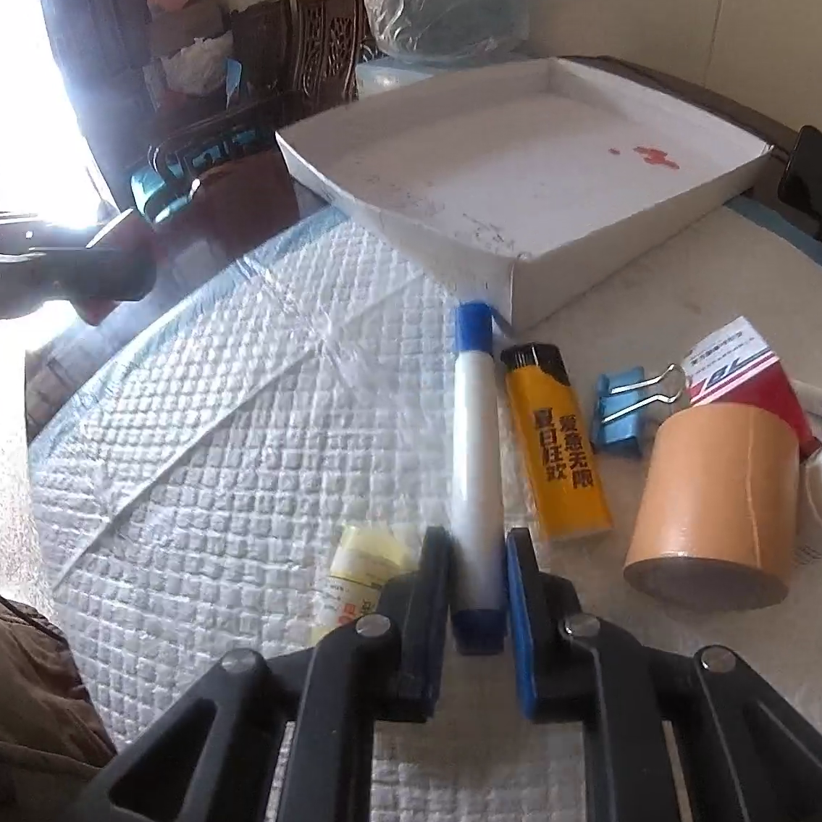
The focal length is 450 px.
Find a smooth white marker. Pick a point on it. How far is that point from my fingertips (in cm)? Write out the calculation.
Where the fingertips would meet: at (480, 545), depth ≈ 12.9 cm
Smooth white marker: at (476, 455), depth ≈ 13.1 cm
Forward = object depth − fingertip depth = 13.1 − 12.9 = 0.2 cm
Right of the fingertips ≈ -0.1 cm
Down from the fingertips ≈ -2.7 cm
Distance = √(forward² + right² + down²) = √(0.2² + (-0.1)² + (-2.7)²) = 2.7 cm
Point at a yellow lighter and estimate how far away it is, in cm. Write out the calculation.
Position in the image: (558, 447)
Opposite edges: (521, 449), (584, 432)
Apparent size = √((584 − 521)² + (449 − 432)²) = 65 px
Physical size ≈ 2.2 cm
Depth = focal length × physical size ÷ apparent size = 450 × 2.2 ÷ 65 = 15.2 cm
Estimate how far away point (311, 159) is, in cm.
27.9
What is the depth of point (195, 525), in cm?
14.1
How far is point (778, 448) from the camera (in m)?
0.096
